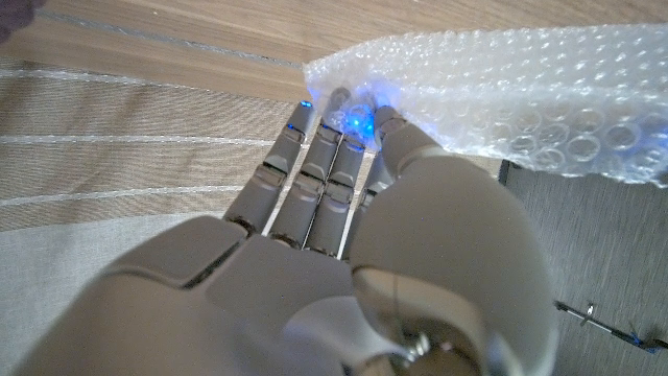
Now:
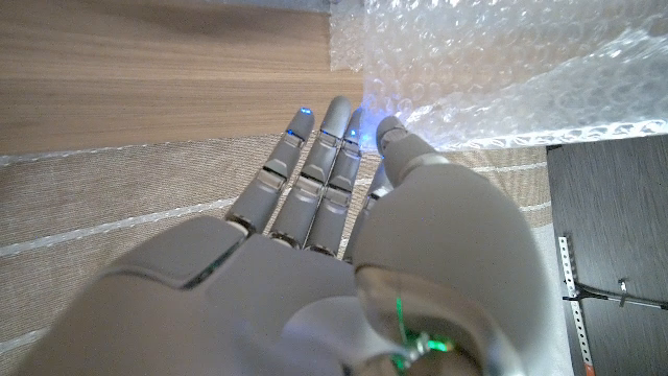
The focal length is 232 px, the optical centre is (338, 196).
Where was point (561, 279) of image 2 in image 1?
hidden
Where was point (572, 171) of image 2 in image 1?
[534, 187]
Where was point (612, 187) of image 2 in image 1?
[557, 208]
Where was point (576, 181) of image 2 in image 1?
[534, 195]
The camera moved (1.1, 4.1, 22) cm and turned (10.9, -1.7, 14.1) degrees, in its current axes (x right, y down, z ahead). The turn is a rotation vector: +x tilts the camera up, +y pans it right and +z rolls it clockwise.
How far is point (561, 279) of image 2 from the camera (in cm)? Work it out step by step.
In image 1: hidden, so can't triangulate
Depth ~ 147.3 cm
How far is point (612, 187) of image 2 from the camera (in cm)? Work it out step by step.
In image 1: (557, 208)
Lens distortion: small
Corrected for the turn = (557, 208) rotated by (-10.9, 1.7, -14.1) degrees = (573, 196)
Parallax in x = 573 - 612 = -39 px
Pixels from centre = 573 - 338 = 235 px
Depth = (focal length * move right - pixels from centre * move ahead) / parallax = (232 * 1.1 - 235 * 22) / (-39) = (255.2 - 5170) / (-39) = -4914.8 / (-39) = 126.0 cm
